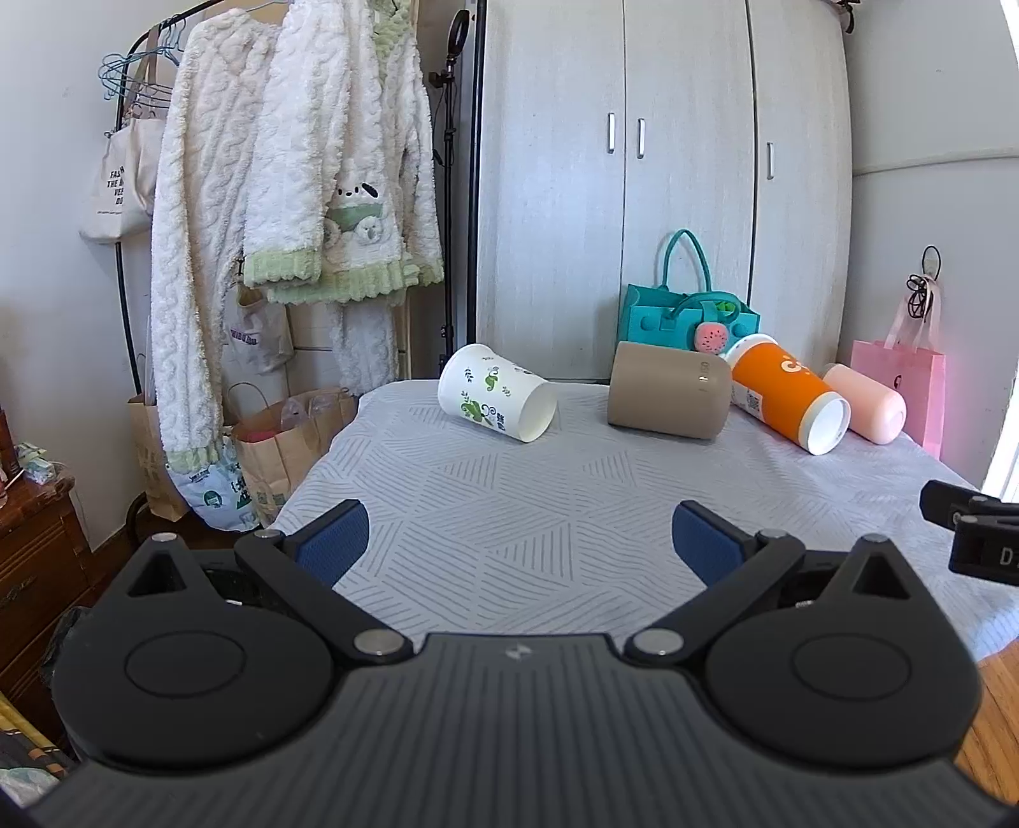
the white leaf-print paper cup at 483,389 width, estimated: 5.6 cm
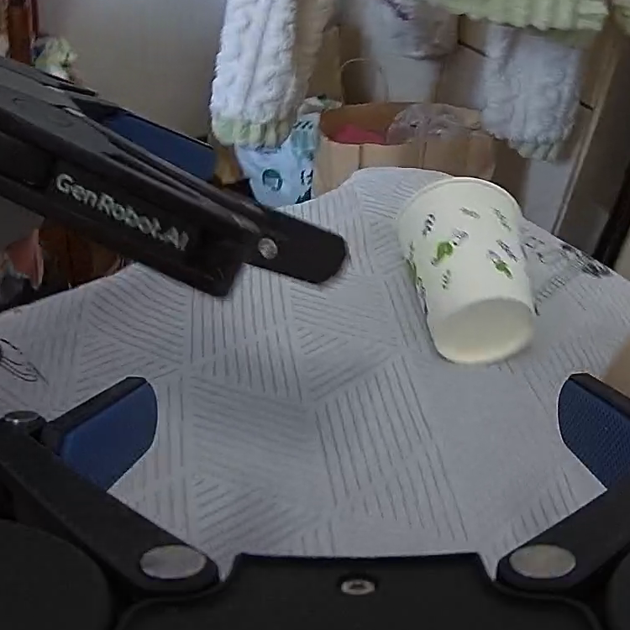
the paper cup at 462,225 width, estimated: 5.7 cm
